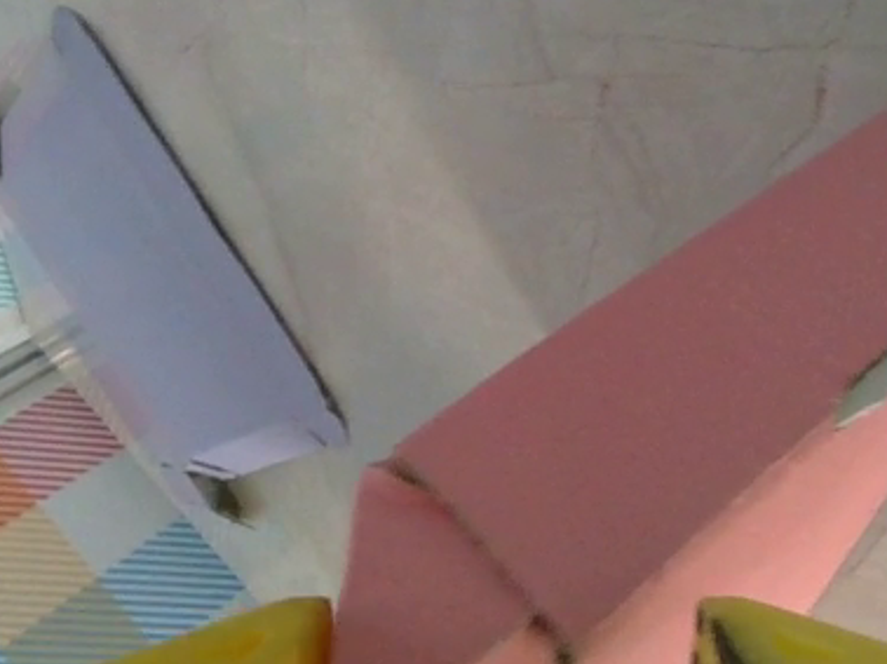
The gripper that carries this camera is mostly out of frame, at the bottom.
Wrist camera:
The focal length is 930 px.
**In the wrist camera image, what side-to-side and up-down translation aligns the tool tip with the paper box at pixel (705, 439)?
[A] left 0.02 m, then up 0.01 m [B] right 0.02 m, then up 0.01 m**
B

